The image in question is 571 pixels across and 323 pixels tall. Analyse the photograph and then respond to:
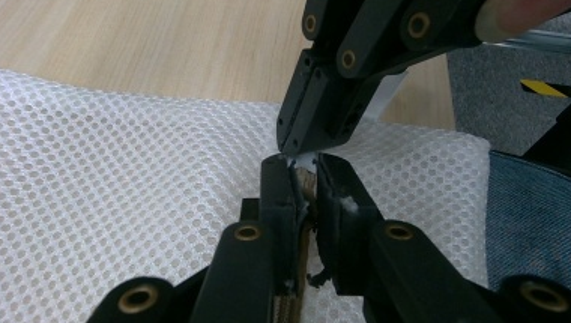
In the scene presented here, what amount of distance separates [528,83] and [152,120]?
122.9 cm

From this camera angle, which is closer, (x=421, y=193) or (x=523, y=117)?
(x=421, y=193)

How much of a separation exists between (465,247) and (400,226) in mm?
57

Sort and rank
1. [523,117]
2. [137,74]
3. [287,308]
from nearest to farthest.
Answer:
1. [287,308]
2. [137,74]
3. [523,117]

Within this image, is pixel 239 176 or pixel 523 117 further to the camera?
pixel 523 117

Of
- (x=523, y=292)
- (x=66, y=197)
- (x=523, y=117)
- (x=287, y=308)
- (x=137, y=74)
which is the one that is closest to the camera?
(x=523, y=292)

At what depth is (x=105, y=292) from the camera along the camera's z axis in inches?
4.13

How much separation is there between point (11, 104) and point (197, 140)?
0.076 m

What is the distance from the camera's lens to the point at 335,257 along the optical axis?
0.077 metres

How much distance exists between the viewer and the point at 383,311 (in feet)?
0.218

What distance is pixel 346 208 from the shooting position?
73 mm

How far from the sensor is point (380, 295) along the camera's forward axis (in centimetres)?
6.8

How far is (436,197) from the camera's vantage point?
0.389 feet

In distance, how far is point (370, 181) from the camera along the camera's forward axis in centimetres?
12.1

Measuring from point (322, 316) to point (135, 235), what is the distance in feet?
0.224

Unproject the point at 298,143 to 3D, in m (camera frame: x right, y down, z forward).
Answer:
(0.004, -0.006, 0.101)

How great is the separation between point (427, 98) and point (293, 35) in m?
0.074

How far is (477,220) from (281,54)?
112mm

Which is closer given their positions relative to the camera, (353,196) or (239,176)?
(353,196)

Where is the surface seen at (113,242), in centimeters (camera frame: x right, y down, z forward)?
(-6.0, 2.8, 11.1)

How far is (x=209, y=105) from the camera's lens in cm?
13.5

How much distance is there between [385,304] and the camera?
0.219ft

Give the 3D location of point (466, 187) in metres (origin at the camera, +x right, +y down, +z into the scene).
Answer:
(0.066, 0.009, 0.120)
